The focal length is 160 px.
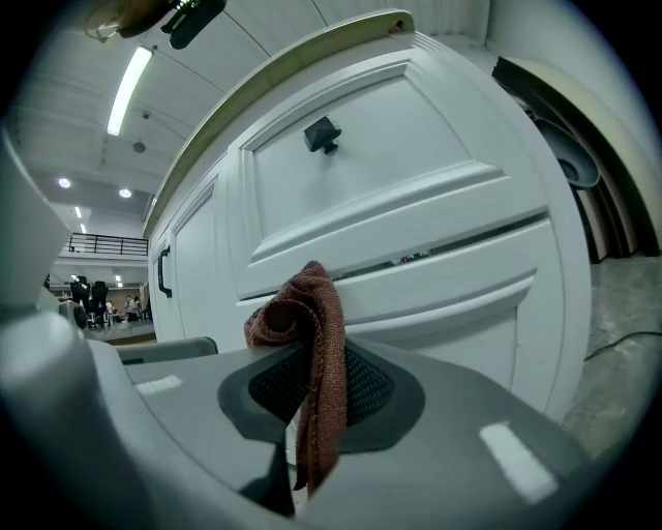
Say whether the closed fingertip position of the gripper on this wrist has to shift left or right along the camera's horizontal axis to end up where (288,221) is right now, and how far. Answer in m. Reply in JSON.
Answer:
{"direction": "left", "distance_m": 0.032}

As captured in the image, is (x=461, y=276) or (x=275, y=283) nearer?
(x=461, y=276)

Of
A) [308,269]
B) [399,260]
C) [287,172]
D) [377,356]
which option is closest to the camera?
[377,356]

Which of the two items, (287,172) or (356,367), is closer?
(356,367)

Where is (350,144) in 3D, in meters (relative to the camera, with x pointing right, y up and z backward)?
(0.017, 0.101, -0.117)

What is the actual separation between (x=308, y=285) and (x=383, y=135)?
13.4cm

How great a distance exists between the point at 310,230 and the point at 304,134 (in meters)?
0.087

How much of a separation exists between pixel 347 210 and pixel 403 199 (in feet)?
0.135

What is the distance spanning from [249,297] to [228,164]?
18.9 cm

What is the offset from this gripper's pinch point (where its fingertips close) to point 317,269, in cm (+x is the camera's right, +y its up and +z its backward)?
(-0.3, 4.6, -1.1)

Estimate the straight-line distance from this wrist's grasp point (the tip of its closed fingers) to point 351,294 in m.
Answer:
0.036

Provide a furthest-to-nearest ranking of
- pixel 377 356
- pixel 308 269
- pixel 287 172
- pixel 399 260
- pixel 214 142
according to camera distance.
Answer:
pixel 214 142 → pixel 287 172 → pixel 308 269 → pixel 399 260 → pixel 377 356

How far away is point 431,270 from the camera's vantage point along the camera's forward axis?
88 mm

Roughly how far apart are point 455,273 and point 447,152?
0.291ft

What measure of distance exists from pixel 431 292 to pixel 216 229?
24.5 cm

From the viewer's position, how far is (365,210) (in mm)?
105

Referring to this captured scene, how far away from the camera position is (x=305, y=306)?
92 millimetres

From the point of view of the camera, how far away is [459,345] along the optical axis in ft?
0.269

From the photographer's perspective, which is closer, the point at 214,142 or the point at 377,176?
the point at 377,176

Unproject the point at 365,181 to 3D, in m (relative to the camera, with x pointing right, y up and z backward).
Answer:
(0.027, 0.061, -0.112)

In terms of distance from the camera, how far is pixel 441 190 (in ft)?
0.283

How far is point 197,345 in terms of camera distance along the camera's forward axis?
82mm

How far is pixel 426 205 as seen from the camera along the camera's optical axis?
9.0cm

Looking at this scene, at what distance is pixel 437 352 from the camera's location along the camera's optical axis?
0.288 feet

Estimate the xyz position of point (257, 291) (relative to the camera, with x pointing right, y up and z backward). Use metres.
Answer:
(-0.072, -0.030, -0.143)

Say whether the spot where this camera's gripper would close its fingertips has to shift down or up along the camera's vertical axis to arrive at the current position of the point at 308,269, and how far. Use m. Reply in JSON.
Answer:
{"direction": "up", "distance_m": 0.046}

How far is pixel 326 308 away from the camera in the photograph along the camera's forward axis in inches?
3.80
